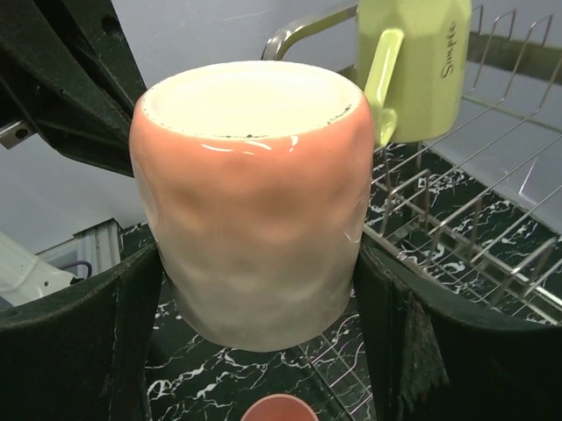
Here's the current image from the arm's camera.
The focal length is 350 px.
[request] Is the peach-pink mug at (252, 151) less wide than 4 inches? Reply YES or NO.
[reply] YES.
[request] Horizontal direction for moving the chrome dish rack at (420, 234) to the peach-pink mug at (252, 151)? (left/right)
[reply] Left.
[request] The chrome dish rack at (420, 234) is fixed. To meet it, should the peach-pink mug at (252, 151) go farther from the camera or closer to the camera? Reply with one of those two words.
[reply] Farther.
